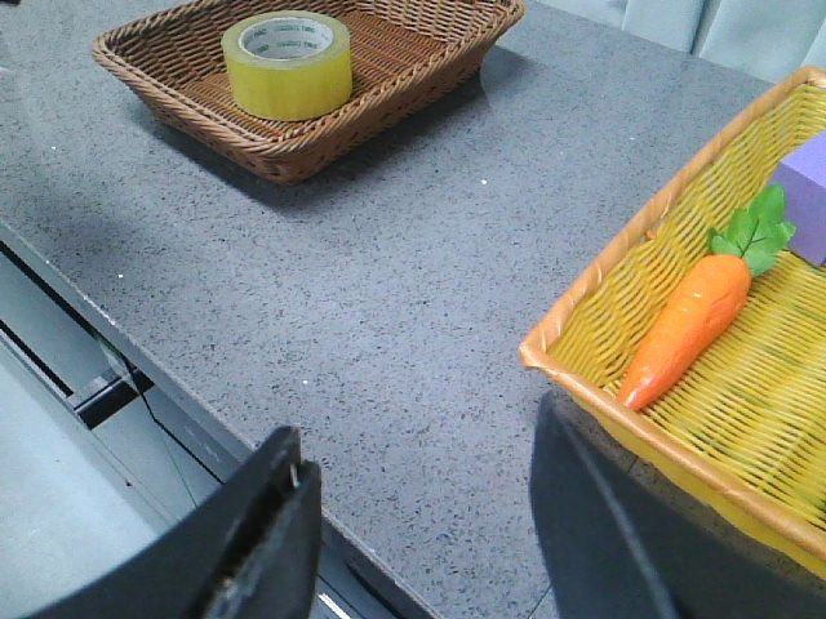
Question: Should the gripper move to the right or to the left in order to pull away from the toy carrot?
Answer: left

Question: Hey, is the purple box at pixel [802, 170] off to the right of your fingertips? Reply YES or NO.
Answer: YES

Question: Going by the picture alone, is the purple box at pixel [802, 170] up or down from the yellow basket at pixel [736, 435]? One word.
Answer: up

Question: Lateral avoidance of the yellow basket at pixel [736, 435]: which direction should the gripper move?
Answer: left

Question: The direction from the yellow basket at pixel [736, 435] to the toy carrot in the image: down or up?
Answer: up

